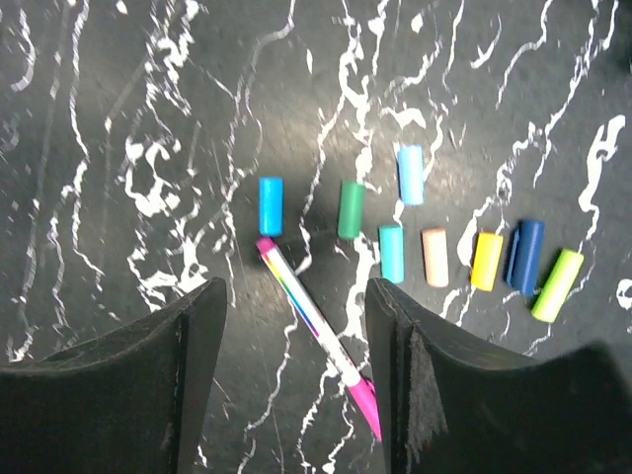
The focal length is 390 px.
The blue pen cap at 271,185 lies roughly 8 centimeters from the fingertips.
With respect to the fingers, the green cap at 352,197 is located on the right.
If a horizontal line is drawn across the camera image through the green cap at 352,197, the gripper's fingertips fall below it.
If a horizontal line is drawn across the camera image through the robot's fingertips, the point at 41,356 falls below it.
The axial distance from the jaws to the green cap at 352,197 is 7 centimeters.
